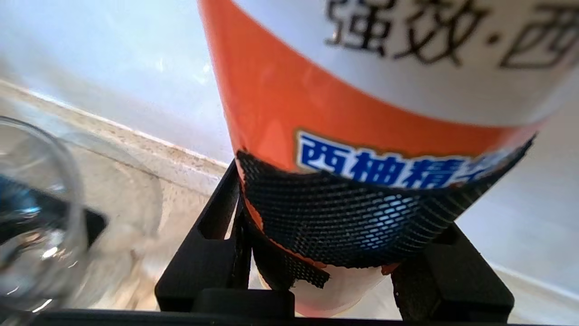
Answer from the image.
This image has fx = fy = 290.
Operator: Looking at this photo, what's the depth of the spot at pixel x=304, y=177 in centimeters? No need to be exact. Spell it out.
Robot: six centimetres
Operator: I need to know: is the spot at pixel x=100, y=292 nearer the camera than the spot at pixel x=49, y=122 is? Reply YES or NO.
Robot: YES
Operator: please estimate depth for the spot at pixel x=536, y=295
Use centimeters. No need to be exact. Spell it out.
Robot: twenty-seven centimetres
